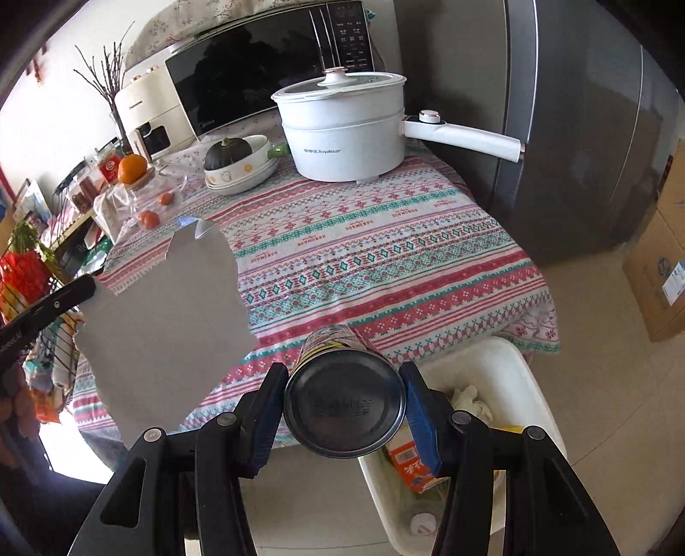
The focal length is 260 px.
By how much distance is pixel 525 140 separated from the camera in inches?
11.54

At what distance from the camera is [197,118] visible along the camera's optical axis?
0.431 m

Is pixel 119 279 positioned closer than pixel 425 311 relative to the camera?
No

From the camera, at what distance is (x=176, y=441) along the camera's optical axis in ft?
0.207

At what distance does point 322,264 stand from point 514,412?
33.1cm

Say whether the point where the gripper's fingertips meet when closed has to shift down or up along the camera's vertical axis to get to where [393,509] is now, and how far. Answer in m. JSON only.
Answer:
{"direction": "down", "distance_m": 0.196}

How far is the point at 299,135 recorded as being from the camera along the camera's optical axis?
0.362 m

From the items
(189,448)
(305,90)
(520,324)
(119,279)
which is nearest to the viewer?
(189,448)

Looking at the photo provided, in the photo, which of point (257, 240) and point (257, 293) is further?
point (257, 240)

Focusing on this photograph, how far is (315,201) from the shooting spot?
414 mm

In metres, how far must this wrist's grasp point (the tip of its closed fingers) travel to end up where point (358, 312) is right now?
0.153

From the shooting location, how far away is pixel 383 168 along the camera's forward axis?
0.408m

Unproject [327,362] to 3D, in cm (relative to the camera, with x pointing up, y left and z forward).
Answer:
(-2.4, 0.6, 10.0)

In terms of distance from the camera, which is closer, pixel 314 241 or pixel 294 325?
pixel 294 325

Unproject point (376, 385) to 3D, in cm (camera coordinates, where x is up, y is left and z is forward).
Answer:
(-3.3, -1.2, 9.9)

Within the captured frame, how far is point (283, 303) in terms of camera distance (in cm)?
30.4

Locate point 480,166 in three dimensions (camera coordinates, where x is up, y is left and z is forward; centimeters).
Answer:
(29.4, -29.7, 46.6)

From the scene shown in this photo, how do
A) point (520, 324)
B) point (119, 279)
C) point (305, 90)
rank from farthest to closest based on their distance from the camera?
point (119, 279) → point (305, 90) → point (520, 324)

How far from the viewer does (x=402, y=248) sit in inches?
12.74

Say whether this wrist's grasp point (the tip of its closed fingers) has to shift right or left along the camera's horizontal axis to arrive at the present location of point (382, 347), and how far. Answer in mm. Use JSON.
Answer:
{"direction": "right", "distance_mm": 37}

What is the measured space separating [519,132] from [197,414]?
615 millimetres

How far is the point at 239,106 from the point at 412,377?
25.45 inches

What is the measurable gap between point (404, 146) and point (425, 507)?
565 millimetres

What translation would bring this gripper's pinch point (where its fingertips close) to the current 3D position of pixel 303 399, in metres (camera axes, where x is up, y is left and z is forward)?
(-0.002, 0.017, -0.031)

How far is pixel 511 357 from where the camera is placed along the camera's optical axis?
27.2 cm

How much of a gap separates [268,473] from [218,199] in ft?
1.951

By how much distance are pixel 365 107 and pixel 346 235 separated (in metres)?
0.199
